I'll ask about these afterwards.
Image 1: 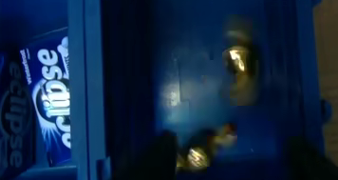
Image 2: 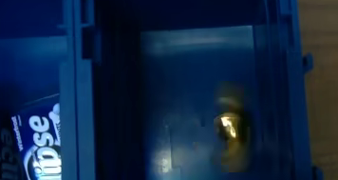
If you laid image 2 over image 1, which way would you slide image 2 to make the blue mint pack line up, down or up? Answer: up
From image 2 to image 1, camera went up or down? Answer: down
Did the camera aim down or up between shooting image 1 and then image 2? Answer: up
